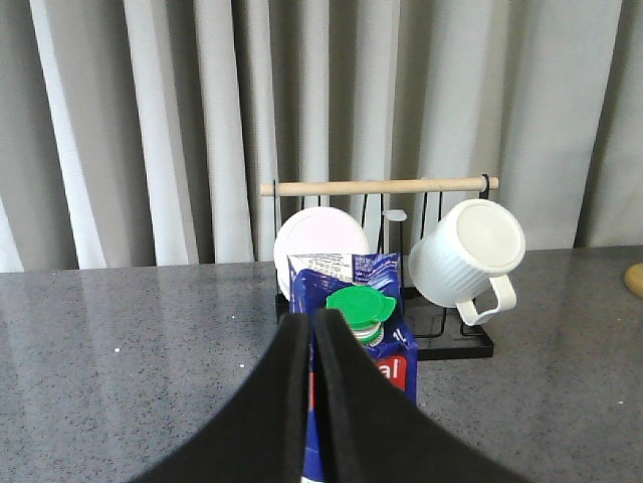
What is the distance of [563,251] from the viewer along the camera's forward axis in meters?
0.75

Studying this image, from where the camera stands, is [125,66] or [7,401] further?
[125,66]

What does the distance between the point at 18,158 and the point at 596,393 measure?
720 mm

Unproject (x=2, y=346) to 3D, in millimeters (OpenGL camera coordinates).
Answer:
(-343, -137, -533)

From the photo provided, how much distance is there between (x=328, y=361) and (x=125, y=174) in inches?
25.58

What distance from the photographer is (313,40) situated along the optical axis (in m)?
0.60

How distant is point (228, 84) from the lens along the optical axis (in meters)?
0.61

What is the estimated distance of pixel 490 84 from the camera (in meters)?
0.67

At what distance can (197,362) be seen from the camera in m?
0.51

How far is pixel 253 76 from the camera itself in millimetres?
613

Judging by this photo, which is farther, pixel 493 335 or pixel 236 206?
pixel 236 206

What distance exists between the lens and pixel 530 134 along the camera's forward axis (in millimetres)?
704

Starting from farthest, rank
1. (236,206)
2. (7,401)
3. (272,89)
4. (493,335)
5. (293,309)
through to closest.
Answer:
(236,206) → (272,89) → (493,335) → (7,401) → (293,309)

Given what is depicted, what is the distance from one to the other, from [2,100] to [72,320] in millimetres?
289

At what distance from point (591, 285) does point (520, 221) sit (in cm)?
13.9

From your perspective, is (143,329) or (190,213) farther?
(190,213)

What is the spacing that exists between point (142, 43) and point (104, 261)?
29.7 cm

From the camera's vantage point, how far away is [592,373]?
1.624 feet

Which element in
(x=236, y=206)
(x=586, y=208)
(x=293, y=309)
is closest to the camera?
(x=293, y=309)

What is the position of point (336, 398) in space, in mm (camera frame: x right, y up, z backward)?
(2, -28, -77)

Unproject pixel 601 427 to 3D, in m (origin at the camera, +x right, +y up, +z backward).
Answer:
(0.241, -0.179, -0.429)

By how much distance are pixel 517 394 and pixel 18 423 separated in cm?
44.9

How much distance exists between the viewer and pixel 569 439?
0.42 metres
